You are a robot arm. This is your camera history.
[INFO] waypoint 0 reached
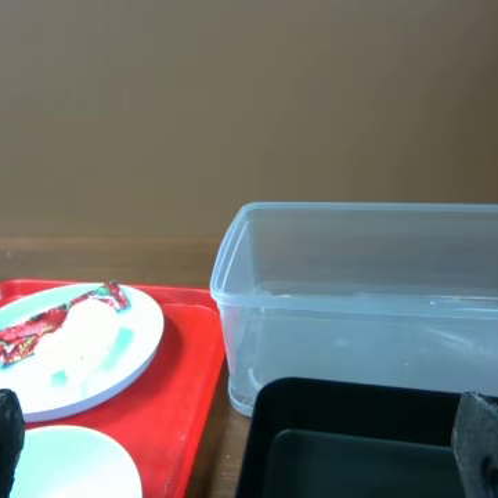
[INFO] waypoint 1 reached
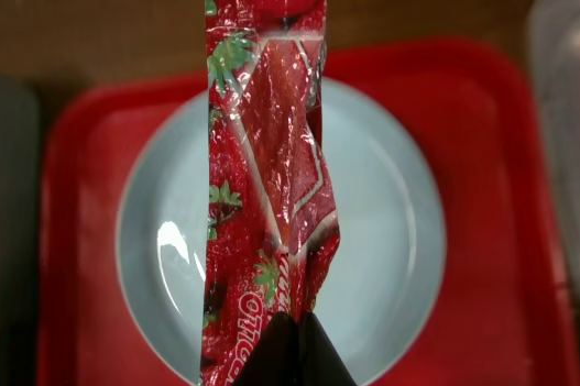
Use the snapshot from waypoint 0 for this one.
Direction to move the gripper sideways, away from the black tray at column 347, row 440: left.
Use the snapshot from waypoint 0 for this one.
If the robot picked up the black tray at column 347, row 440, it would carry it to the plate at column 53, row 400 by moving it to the left in the frame.
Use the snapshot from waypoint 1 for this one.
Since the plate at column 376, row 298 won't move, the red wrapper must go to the right in the image to meet it.
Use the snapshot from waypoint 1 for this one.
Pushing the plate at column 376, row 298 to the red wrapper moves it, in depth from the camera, closer
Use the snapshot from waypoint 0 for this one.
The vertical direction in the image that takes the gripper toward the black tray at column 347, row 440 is down.
